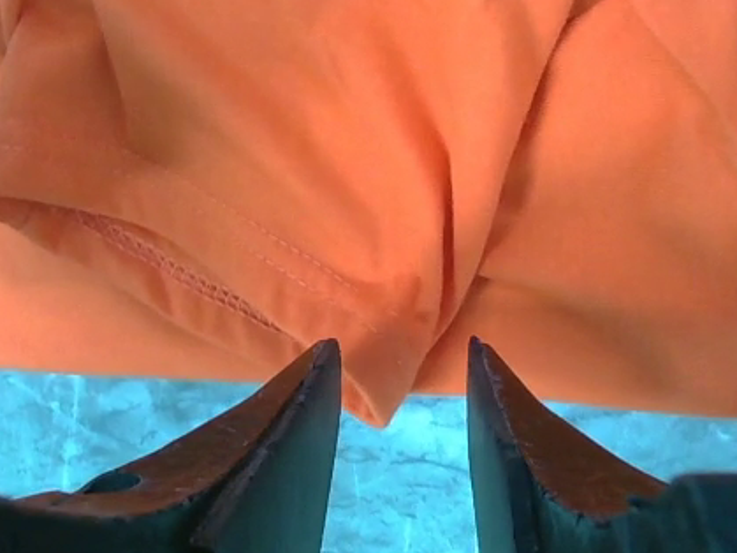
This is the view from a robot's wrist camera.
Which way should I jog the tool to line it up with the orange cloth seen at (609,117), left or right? right
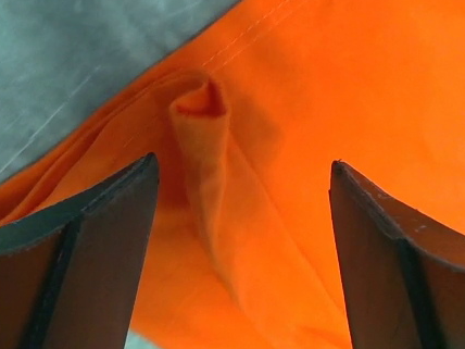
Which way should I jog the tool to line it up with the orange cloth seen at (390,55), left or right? right
